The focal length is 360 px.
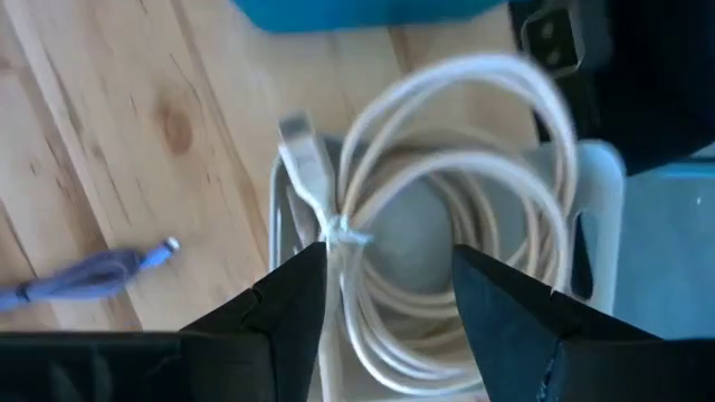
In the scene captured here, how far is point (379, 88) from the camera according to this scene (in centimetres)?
25.4

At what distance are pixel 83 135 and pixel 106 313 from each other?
0.113m

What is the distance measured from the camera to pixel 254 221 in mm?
244

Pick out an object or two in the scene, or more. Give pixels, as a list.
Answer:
- white cable (448, 223)

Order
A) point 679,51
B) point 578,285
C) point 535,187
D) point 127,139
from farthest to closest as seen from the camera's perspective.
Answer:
point 679,51 > point 578,285 > point 127,139 > point 535,187

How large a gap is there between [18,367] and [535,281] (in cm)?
8.4

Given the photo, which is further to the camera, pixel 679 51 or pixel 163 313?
pixel 679 51

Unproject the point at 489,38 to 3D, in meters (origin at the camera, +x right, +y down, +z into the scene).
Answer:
(0.096, -0.123, 0.266)

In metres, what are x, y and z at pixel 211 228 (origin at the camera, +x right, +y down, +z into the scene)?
(-0.098, 0.016, 0.239)

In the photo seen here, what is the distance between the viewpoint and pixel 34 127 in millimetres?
214

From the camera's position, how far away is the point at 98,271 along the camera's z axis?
218 millimetres

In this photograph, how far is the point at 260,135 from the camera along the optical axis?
241 millimetres

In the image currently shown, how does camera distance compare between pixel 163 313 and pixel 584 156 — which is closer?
pixel 584 156

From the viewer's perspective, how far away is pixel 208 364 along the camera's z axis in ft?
0.126

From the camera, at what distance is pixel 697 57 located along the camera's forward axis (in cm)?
44.3

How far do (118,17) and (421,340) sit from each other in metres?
0.265

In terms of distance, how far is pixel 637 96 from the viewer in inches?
19.70

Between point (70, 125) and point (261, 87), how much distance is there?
117 mm
